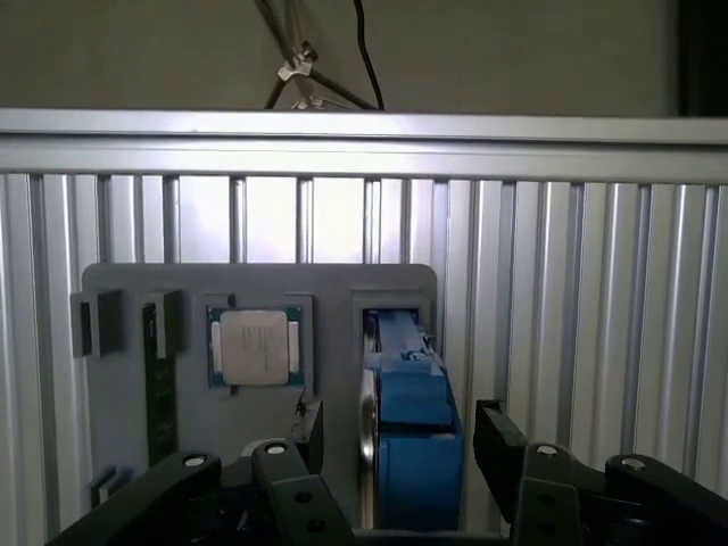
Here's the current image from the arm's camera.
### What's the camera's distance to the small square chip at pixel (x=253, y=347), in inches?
9.6 in.

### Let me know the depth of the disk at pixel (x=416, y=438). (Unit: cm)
Around 11.2 cm.

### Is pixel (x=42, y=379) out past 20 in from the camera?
no

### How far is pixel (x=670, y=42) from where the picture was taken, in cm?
It's roughly 100.9 cm from the lens.

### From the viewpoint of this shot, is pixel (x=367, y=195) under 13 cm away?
no

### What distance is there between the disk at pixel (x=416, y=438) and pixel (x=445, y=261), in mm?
Around 165 mm.

